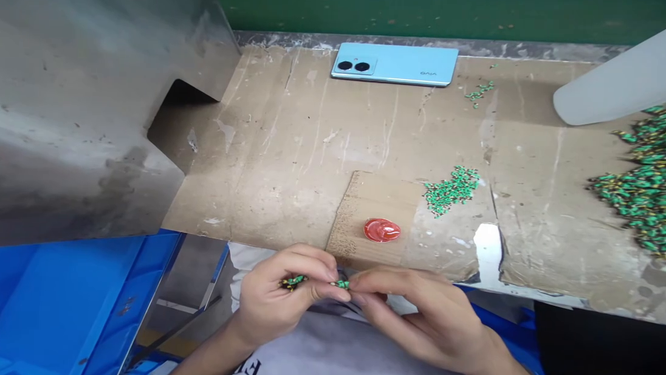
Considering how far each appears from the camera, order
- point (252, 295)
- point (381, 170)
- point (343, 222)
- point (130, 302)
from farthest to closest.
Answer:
point (130, 302)
point (381, 170)
point (343, 222)
point (252, 295)

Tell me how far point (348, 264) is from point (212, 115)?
0.346 m

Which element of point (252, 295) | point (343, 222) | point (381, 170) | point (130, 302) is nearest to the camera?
point (252, 295)

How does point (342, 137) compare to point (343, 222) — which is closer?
point (343, 222)

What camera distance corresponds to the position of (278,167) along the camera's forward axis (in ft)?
0.861

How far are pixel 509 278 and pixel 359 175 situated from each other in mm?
230

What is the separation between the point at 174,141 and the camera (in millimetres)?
264

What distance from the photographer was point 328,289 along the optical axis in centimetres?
14.2

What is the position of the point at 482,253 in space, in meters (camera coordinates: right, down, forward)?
(0.173, 0.106, 0.251)

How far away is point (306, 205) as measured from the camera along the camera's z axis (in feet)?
0.822

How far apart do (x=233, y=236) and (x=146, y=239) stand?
27.9 centimetres

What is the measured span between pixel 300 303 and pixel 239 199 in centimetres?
18.1

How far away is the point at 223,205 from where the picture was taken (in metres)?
0.241

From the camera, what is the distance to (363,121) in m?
0.293

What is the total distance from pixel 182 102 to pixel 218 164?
0.505 feet

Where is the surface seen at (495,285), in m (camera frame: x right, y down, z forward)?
(0.183, 0.151, 0.241)

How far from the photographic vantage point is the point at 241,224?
23.5 centimetres

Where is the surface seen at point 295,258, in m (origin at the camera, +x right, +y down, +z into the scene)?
(-0.029, 0.071, 0.135)

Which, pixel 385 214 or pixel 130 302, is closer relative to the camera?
pixel 385 214

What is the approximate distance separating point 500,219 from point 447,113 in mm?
192

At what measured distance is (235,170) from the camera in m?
0.257

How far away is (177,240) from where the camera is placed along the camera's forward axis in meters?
0.417

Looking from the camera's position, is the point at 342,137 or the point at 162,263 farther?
the point at 162,263
